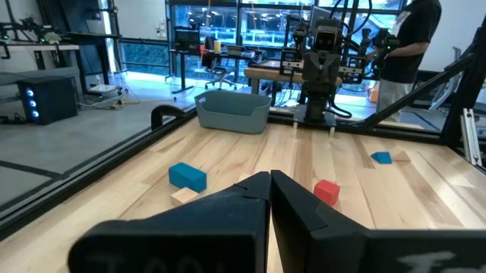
(1) Suppose a check flags an error unless the blue block at 186,177 sits left of the gripper from the camera's view. Would the check pass?
Solution: yes
(2) Would at least one of these be false in the camera view: 'the pale wood block at 184,196 is left of the gripper', 'the gripper is right of the pale wood block at 184,196'?
Solution: no
